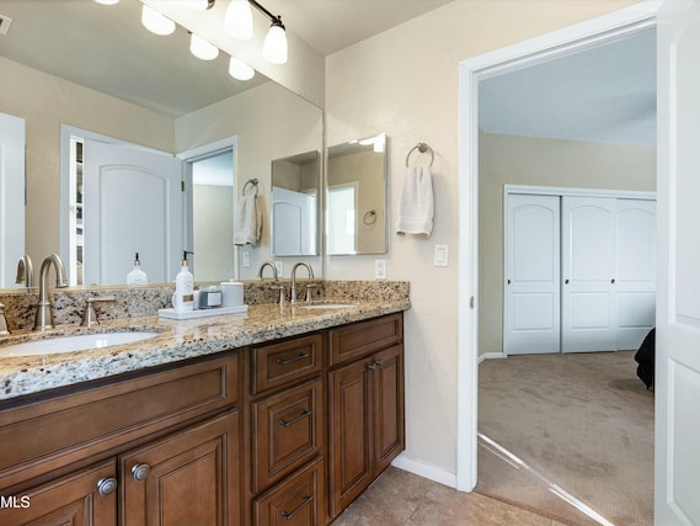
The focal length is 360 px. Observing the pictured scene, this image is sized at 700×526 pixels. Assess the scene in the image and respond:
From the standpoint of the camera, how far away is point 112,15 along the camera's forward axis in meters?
1.36

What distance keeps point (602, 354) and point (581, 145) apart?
2613mm

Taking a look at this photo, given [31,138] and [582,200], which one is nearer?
[31,138]

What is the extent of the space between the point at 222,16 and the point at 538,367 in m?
4.19

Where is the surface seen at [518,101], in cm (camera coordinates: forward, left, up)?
(353, -159, 153)

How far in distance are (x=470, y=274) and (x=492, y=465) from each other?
109 cm

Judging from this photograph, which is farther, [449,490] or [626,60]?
[626,60]

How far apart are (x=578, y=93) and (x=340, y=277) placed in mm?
2889

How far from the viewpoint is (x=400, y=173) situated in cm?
206

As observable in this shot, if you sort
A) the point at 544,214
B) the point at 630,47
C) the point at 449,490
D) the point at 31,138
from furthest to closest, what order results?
1. the point at 544,214
2. the point at 630,47
3. the point at 449,490
4. the point at 31,138

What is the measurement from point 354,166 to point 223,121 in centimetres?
78

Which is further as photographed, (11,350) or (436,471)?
(436,471)

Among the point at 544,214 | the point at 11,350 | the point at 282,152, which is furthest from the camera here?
the point at 544,214

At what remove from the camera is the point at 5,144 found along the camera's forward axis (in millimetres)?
1099

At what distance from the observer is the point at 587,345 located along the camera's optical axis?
187 inches

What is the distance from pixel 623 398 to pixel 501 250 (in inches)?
75.8

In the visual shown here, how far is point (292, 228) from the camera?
224 cm

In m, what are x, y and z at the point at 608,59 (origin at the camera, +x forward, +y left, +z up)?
(2.82, -1.93, 1.53)

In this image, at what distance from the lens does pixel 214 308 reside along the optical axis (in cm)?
152

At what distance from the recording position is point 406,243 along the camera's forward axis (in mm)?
2028

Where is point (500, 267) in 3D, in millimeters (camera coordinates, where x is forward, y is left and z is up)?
(4483, -1804, -57)

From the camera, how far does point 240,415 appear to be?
106 centimetres

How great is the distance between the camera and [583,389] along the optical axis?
3307 millimetres
